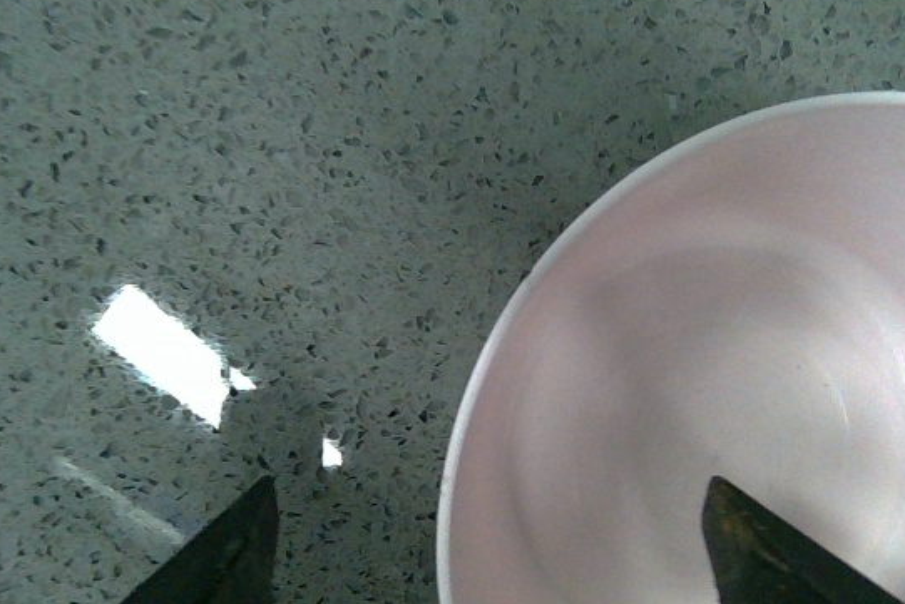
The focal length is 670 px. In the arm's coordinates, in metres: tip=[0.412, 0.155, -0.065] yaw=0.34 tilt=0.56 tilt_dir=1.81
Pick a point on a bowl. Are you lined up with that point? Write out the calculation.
Bowl: pixel (741, 318)
Where the gripper would land: (454, 464)
Error right in the picture ~ 0.055 m
Error up in the picture ~ 0.029 m
Picture right, in the arm's axes = (cos(yaw), sin(yaw)) = (cos(0.34), sin(0.34)) = (0.943, 0.333)
Picture up, in the arm's axes = (-sin(yaw), cos(yaw)) = (-0.333, 0.943)
Move = error right * picture right + error up * picture up = 0.055 * (0.943, 0.333) + 0.029 * (-0.333, 0.943) = (0.042, 0.046) m
New position = tip + move = (0.412, 0.155) + (0.042, 0.046) = (0.454, 0.201) m
Length of the move = sqrt(0.042**2 + 0.046**2) = 0.062 m
Lined up (within 0.02 m)? 0.062 >= 0.02, so no
